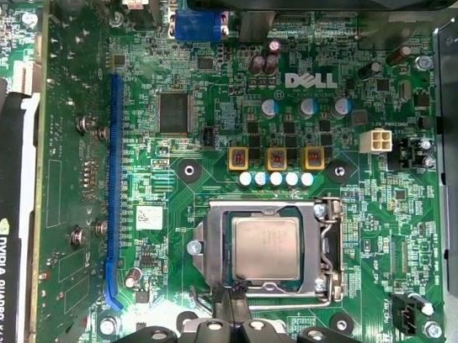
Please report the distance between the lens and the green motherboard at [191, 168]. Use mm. I'd say 168 millimeters.
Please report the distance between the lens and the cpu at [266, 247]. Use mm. I'd say 160 millimeters.
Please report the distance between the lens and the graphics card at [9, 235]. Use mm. I'd say 96 millimeters.
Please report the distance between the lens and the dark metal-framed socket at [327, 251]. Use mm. I'd say 162 millimeters.
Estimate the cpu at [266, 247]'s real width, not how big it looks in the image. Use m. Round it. Close to 0.03 meters.
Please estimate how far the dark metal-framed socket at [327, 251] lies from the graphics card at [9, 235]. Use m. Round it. 0.14 meters
